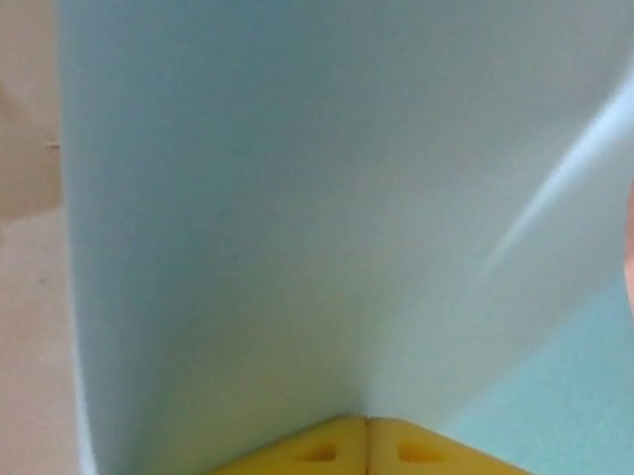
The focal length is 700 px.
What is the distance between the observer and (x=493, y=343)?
107 mm

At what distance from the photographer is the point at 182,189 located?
0.231 ft

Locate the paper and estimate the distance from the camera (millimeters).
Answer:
[338, 89], 77 millimeters

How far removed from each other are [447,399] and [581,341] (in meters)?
0.03

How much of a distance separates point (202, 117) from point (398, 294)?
3.7 cm

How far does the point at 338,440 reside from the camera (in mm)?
84

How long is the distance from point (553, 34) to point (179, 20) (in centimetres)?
5.6

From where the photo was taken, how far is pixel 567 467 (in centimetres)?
13.1

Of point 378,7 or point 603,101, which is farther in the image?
point 603,101

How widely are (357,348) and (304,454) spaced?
0.01 m

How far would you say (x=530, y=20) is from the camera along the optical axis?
0.09 m

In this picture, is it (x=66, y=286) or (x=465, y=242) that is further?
(x=465, y=242)

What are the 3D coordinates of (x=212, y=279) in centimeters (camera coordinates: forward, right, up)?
(7.5, -1.1, -0.4)

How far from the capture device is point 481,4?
0.09 meters

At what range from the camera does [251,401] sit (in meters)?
0.08

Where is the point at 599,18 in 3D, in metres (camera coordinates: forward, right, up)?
(0.100, 0.042, 0.033)

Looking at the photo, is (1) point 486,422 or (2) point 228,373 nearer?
(2) point 228,373

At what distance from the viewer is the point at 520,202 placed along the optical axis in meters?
0.10
